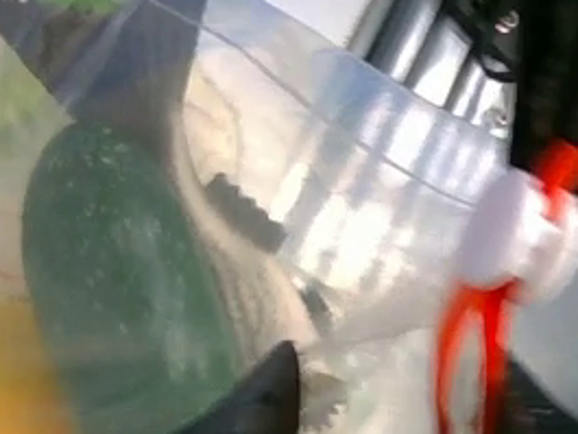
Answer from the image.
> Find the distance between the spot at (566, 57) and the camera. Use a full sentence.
The spot at (566, 57) is at a depth of 11.6 centimetres.
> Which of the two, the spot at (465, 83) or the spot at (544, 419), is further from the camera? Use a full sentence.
Of the spot at (465, 83) and the spot at (544, 419), the one with the larger depth is the spot at (465, 83).
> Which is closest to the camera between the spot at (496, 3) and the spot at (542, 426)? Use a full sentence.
Out of the spot at (496, 3) and the spot at (542, 426), closest to the camera is the spot at (542, 426).
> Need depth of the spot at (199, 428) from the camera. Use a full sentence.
The distance from the camera to the spot at (199, 428) is 10.5 centimetres.
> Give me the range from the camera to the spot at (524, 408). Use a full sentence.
Relative to the camera, the spot at (524, 408) sits at a depth of 10.9 centimetres.
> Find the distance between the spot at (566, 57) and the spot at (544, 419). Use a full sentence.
The distance of the spot at (566, 57) from the spot at (544, 419) is about 5.0 centimetres.
